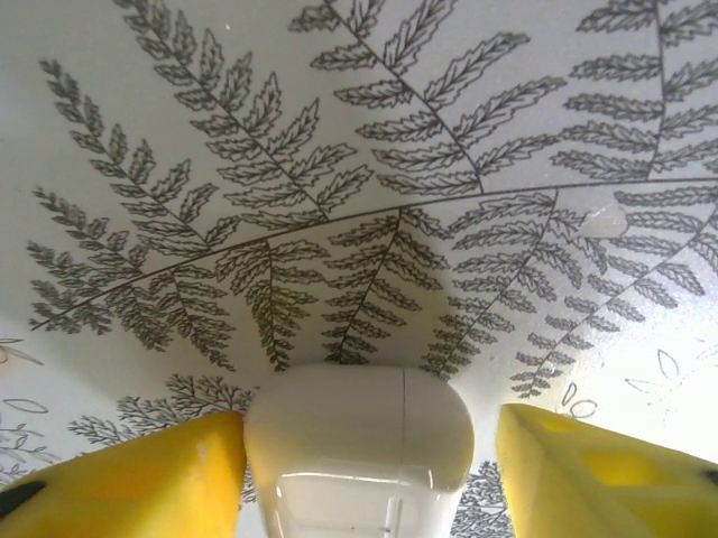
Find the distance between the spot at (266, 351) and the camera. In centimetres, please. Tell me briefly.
9.0 centimetres from the camera.

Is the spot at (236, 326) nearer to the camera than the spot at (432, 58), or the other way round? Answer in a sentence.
It looks like the spot at (432, 58) is nearer.

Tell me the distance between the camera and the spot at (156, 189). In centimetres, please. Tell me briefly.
7.0 centimetres or so.

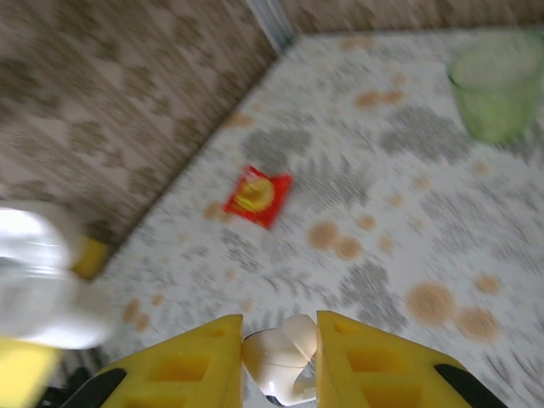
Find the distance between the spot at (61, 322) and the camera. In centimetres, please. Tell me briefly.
9.8 centimetres from the camera.

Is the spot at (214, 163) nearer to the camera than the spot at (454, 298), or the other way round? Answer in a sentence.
It looks like the spot at (454, 298) is nearer.

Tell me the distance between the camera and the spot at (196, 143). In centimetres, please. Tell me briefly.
75.1 centimetres or so.

